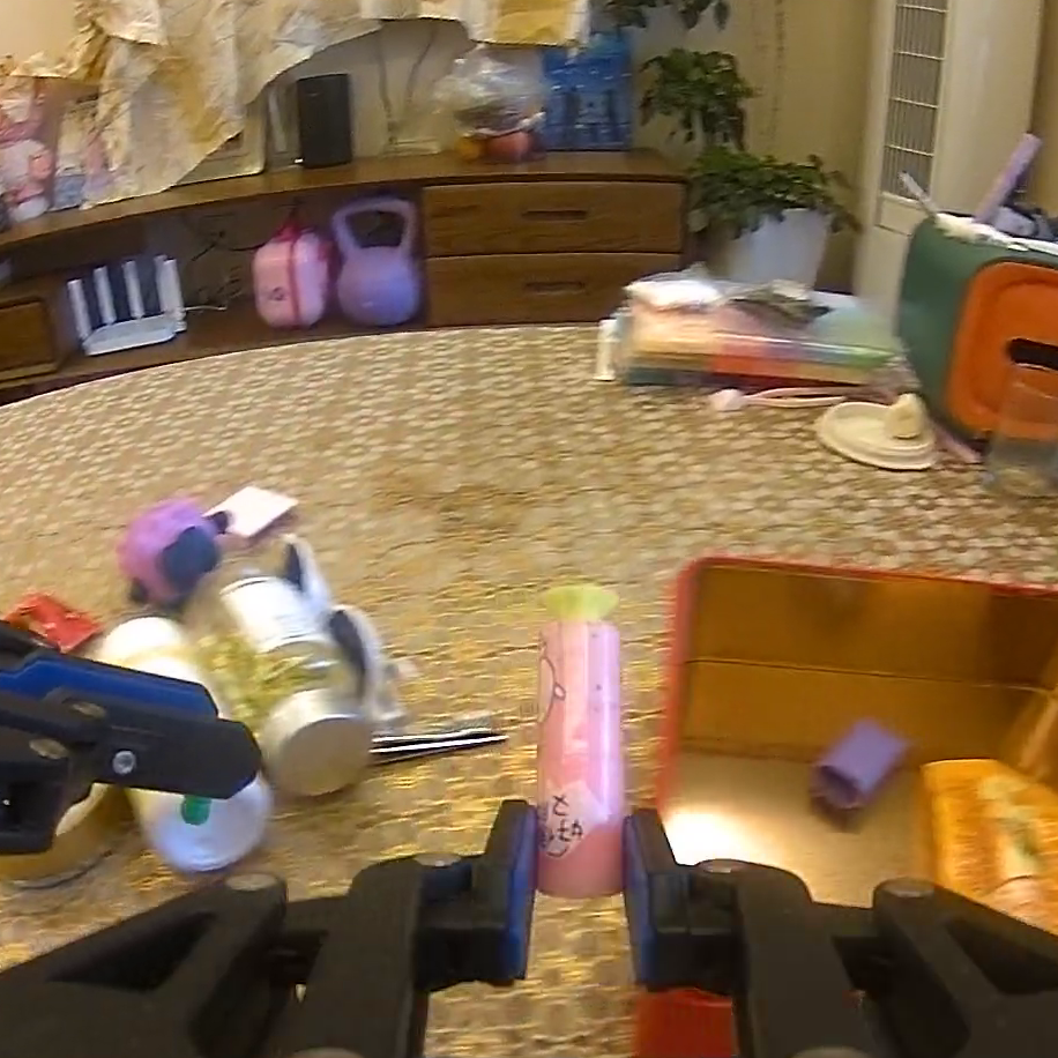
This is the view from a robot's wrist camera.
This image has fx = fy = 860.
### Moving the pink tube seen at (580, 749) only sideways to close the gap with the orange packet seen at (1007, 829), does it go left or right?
Right

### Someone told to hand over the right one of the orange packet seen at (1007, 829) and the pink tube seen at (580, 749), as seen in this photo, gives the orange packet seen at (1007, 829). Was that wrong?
No

